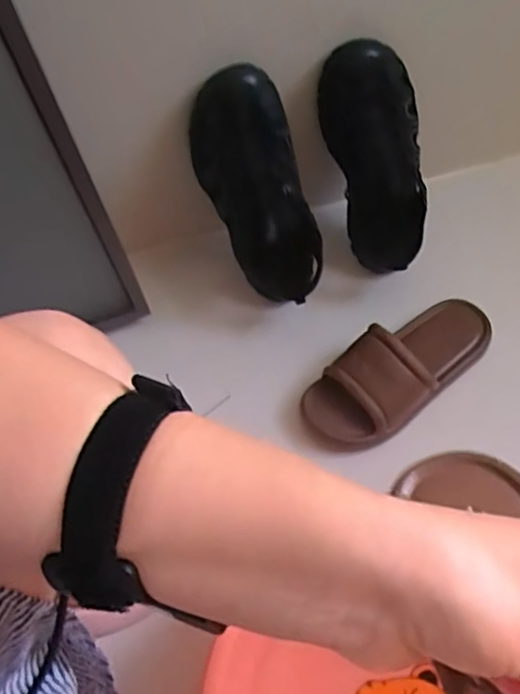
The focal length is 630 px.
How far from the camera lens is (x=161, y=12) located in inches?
24.52

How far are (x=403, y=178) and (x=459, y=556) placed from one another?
0.65 metres

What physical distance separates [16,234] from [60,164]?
6.85 inches

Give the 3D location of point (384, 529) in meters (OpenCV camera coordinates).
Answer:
(0.040, 0.058, 0.198)

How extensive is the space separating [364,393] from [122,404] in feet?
1.83

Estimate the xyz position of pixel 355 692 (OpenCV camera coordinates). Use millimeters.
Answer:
(96, 345, 622)

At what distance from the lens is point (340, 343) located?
0.85 metres

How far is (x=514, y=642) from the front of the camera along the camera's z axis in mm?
189

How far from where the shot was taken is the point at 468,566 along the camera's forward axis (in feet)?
0.64

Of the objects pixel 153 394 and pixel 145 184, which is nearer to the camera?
pixel 153 394

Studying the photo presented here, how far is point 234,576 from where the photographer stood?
208 mm

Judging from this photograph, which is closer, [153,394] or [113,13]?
[153,394]

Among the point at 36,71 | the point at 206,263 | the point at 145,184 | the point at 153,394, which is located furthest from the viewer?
the point at 206,263

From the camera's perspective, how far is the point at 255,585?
0.680 ft

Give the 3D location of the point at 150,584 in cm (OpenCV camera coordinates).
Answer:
(-3.7, 8.1, 21.9)

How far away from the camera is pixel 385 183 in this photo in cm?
77.6

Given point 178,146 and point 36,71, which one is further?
point 178,146

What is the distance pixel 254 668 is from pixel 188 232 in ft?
1.91

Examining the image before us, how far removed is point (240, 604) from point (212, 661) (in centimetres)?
37.7

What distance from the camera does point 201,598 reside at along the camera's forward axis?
217 millimetres

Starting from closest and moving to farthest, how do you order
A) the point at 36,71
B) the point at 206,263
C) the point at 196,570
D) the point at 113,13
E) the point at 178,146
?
the point at 196,570
the point at 113,13
the point at 36,71
the point at 178,146
the point at 206,263

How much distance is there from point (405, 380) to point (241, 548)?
1.892 ft

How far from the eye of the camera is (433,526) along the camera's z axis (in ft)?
0.66
